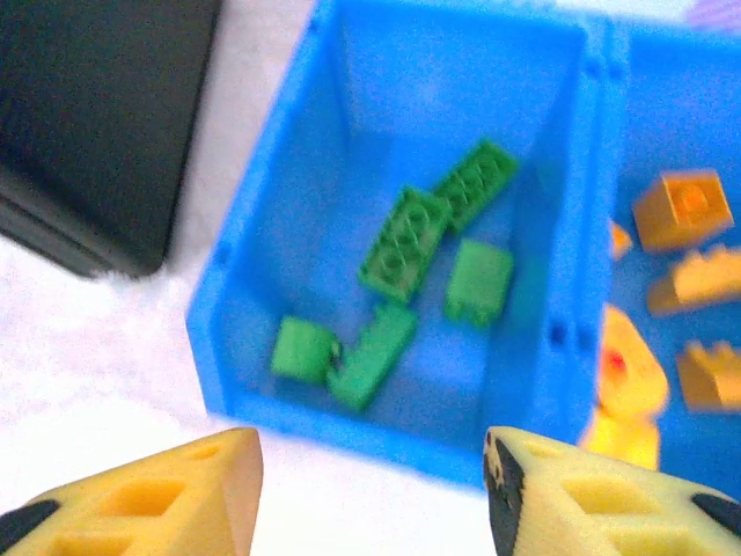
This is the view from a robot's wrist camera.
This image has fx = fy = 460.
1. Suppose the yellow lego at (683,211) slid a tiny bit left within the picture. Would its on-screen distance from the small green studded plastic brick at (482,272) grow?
no
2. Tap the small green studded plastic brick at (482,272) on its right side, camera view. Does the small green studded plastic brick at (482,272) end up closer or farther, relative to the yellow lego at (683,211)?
farther
